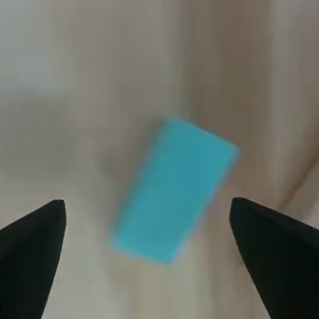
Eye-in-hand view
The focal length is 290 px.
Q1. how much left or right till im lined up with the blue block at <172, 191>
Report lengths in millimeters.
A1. 12 to the right

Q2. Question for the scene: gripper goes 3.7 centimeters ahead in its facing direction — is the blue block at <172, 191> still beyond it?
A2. No

